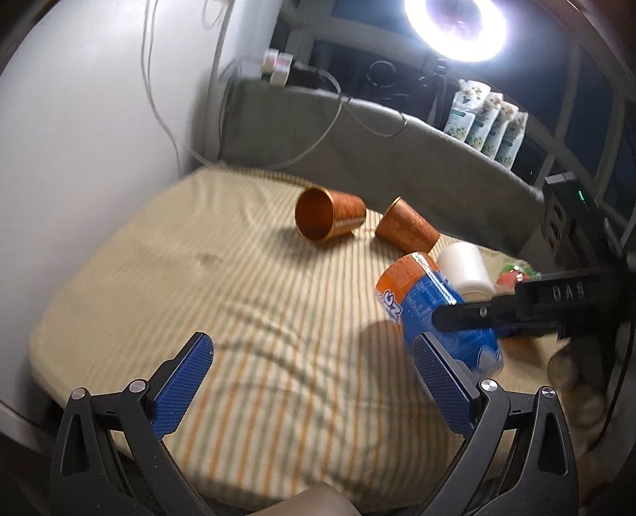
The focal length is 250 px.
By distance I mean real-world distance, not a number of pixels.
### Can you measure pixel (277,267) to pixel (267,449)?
18.5 cm

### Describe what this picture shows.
A robot gripper faces a striped fabric surface holding two copper-coloured cups, a blue and orange container and a white cylindrical object, with a lit ring light and a row of pouches on a ledge by dark windows behind.

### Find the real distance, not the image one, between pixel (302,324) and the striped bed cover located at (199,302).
9.6 cm

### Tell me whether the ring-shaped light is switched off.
No, the ring-shaped light is glowing brightly.

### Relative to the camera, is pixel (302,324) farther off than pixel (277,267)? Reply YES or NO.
NO

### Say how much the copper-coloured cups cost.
The photo can't tell me what the cups cost.

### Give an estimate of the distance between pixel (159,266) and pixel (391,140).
44.9 cm

